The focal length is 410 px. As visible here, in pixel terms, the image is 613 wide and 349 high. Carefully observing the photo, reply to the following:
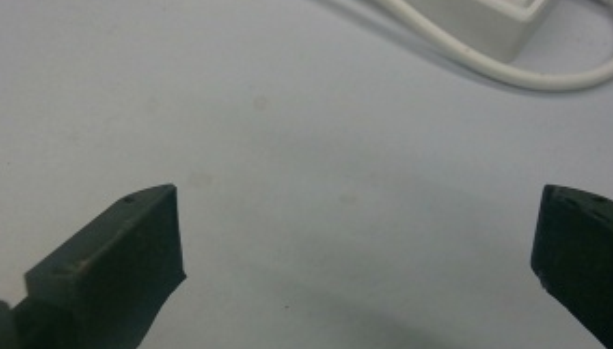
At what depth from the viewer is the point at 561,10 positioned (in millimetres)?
191

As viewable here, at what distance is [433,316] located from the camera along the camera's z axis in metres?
0.13

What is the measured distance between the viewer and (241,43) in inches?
7.57

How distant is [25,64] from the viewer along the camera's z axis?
7.60 inches

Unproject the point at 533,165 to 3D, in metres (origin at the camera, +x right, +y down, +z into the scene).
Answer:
(0.089, -0.004, 0.156)

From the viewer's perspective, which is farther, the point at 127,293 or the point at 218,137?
the point at 218,137

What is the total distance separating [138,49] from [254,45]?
5.5 centimetres

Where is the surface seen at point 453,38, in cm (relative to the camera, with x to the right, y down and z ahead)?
(6.4, -5.9, 17.3)

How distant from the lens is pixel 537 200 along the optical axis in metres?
0.15

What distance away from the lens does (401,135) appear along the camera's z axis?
16.5 centimetres

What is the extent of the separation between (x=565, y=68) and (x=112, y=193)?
0.20 meters

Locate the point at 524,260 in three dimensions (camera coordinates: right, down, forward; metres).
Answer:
(0.076, 0.030, 0.139)

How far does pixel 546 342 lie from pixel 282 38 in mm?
162

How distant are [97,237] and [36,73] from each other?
0.16m

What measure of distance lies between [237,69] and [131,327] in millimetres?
134

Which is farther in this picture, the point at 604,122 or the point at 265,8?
the point at 265,8

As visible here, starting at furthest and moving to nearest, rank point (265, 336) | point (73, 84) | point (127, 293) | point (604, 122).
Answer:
point (73, 84) > point (604, 122) > point (265, 336) > point (127, 293)

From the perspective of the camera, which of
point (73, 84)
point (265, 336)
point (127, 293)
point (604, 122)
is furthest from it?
point (73, 84)

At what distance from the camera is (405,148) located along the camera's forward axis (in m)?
0.16

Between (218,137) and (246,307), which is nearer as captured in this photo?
(246,307)

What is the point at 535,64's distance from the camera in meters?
0.18

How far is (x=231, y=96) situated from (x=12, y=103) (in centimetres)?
9.8

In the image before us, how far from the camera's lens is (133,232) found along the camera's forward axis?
7.4 cm
